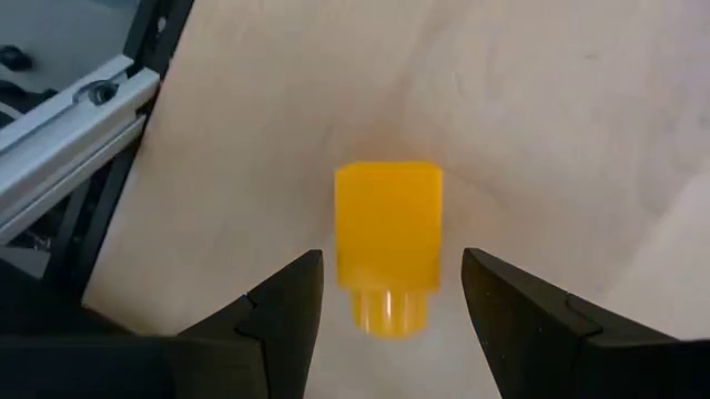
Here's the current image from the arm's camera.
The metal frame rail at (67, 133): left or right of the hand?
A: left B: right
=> A: left
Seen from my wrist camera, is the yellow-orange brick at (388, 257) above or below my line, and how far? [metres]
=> 0.004 meters up.
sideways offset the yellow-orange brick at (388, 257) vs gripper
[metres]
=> 0.001 meters to the left.
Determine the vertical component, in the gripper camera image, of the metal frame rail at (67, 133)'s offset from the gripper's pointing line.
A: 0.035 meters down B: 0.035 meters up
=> B: 0.035 meters up
